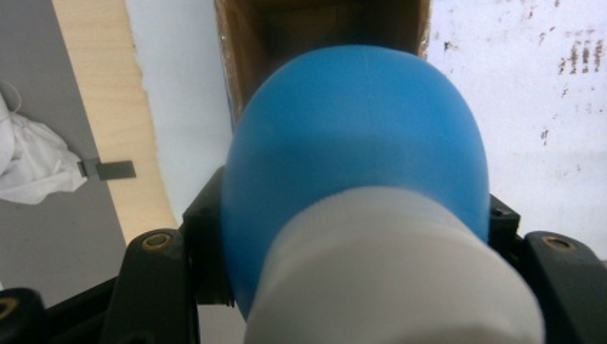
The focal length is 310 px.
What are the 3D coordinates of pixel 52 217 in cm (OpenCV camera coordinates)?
(-90.9, 16.2, 111.3)

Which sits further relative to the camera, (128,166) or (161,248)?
(128,166)

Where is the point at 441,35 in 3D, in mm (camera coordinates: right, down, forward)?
(132, -132, 297)

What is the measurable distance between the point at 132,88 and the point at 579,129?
18.74 inches

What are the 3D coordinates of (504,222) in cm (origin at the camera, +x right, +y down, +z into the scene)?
(5.9, 1.5, 9.1)

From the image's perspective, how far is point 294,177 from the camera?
0.080 metres

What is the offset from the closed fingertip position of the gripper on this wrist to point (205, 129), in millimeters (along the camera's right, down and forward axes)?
(-116, -53, 221)

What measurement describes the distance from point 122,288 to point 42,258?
148.6cm

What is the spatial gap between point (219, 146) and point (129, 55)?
0.430 feet

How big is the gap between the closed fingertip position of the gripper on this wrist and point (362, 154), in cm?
3.8

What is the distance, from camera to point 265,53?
28.0 centimetres

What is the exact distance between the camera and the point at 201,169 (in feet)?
1.142

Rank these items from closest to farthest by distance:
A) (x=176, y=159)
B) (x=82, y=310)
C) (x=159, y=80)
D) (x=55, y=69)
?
1. (x=82, y=310)
2. (x=159, y=80)
3. (x=176, y=159)
4. (x=55, y=69)

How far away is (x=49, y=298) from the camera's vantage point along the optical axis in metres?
1.230

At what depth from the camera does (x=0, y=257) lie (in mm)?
1170

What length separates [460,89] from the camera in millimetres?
313

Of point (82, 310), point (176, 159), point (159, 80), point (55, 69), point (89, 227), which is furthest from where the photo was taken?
point (89, 227)

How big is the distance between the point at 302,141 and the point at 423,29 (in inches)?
4.16

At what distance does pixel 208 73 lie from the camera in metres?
0.317

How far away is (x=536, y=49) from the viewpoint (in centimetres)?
30.0

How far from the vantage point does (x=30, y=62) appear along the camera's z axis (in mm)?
949

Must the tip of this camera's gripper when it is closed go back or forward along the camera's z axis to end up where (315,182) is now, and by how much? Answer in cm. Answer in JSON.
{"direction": "back", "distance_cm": 3.5}

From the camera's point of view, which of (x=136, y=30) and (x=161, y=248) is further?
(x=136, y=30)

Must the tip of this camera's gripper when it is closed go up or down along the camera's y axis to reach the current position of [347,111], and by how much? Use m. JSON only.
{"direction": "up", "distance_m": 0.023}

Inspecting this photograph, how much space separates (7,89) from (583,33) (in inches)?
54.33

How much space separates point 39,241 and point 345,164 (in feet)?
4.857

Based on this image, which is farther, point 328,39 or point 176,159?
point 176,159
